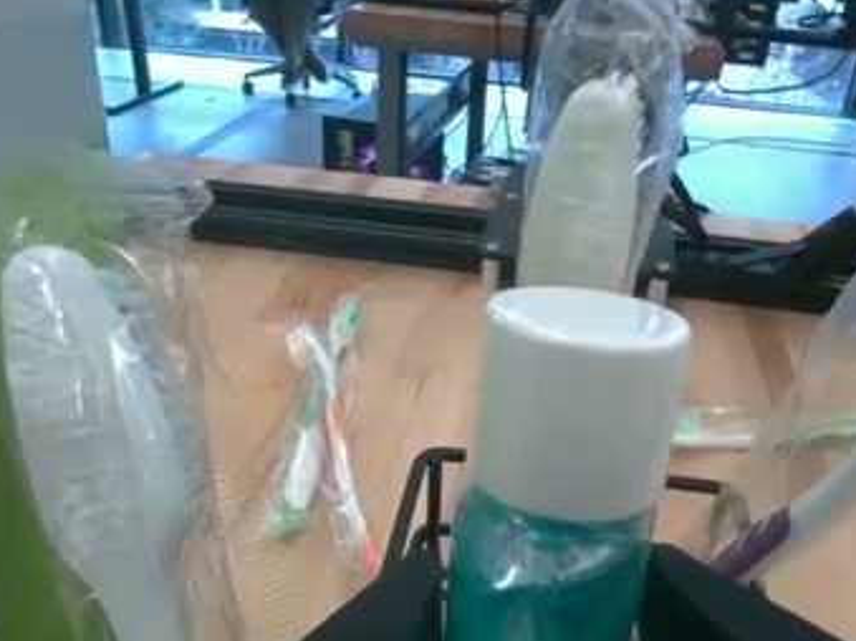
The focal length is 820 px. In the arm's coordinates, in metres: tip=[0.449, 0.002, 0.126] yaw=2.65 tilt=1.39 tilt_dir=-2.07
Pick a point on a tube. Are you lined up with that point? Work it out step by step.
Tube: at (541, 581)
Going straight down, the gripper lands at: (548, 579)
Gap right in the image ≈ -0.004 m
Gap up in the image ≈ -0.014 m
Image right, in the arm's axes = (cos(yaw), sin(yaw)) = (cos(2.65), sin(2.65)) = (-0.882, 0.472)
Image up, in the arm's axes = (-sin(yaw), cos(yaw)) = (-0.472, -0.882)
Move = gap right × image right + gap up × image up = -0.004 × (-0.882, 0.472) + (-0.014) × (-0.472, -0.882) = (0.010, 0.010) m
Goal = tip + move = (0.449, 0.002) + (0.010, 0.010) = (0.459, 0.012) m
Distance to move = √(0.010² + 0.010²) = 0.014 m
Lined up (within 0.02 m)? 0.014 < 0.02, so yes
